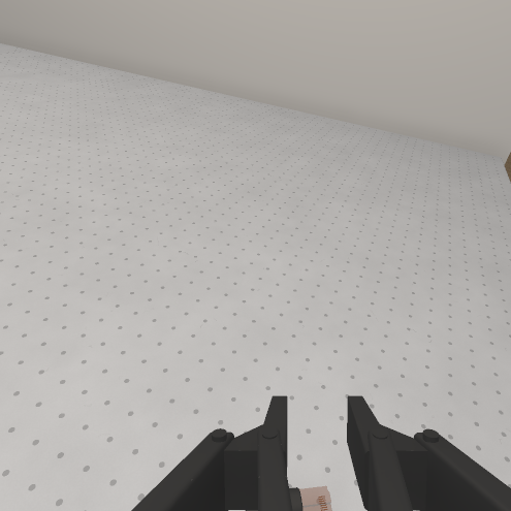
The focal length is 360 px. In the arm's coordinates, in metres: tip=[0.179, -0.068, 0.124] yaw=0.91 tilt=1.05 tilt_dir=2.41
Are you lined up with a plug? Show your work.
Plug: at (302, 505)
Going straight down, the gripper lands at: (293, 496)
Offset right in the image ≈ 0.005 m
Offset up in the image ≈ -0.004 m
Image right, in the arm's axes = (cos(yaw), sin(yaw)) = (cos(0.91), sin(0.91)) = (0.614, 0.790)
Image up, in the arm's axes = (-sin(yaw), cos(yaw)) = (-0.790, 0.614)
Move = offset right × image right + offset up × image up = 0.005 × (0.614, 0.790) + (-0.004) × (-0.790, 0.614) = (0.006, 0.001) m
Goal = tip + move = (0.179, -0.068) + (0.006, 0.001) = (0.185, -0.067) m
Length of the move = √(0.006² + 0.001²) = 0.006 m
Lined up (within 0.02 m)? 0.006 < 0.02, so yes
